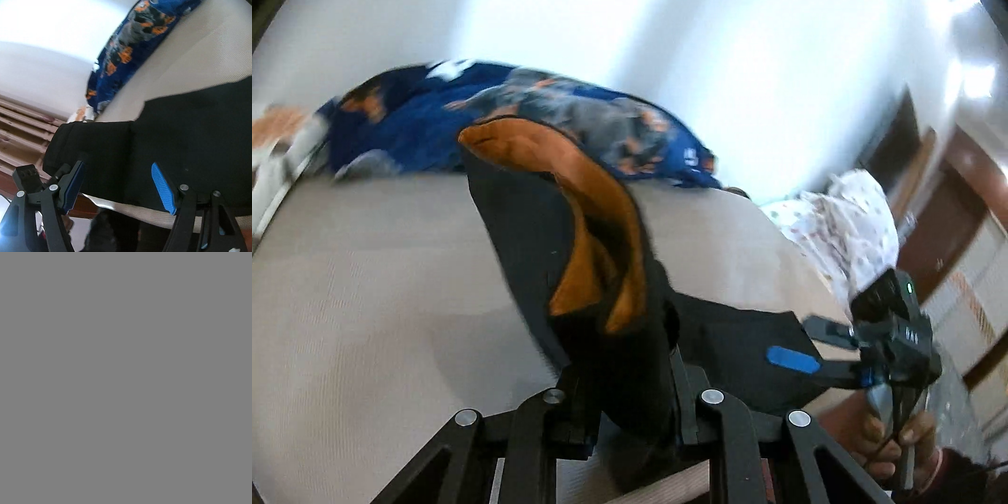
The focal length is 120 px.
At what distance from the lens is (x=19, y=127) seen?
81.4 centimetres

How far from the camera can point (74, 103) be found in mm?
951

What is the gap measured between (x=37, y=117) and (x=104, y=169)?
44.06 inches

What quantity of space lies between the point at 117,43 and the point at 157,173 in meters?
0.495

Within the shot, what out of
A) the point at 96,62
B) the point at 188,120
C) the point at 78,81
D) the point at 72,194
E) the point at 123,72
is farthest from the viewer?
the point at 78,81

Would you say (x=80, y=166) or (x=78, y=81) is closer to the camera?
(x=80, y=166)

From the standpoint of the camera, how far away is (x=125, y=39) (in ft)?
1.249

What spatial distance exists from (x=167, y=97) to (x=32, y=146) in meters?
1.154

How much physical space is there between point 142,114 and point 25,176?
32.7 cm

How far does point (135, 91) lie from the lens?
42.2cm

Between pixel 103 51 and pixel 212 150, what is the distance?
2.062 ft

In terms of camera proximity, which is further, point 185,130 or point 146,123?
point 146,123

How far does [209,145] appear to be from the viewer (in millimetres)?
142

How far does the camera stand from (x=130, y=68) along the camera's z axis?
1.511 feet

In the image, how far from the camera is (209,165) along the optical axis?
5.18 inches

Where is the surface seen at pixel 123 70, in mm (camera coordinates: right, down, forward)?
(-8, -234, 476)

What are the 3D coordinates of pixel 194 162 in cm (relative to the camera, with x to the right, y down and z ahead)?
(10.1, 5.2, 15.3)

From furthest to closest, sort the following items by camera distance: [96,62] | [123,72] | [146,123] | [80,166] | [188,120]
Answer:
1. [96,62]
2. [123,72]
3. [146,123]
4. [188,120]
5. [80,166]

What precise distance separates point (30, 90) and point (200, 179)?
1200 mm

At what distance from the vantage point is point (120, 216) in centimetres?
27.0

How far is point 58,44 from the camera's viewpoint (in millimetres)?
493

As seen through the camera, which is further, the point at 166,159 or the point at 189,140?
the point at 166,159

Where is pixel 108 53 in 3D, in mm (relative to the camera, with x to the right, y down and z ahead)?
(-76, -338, 493)
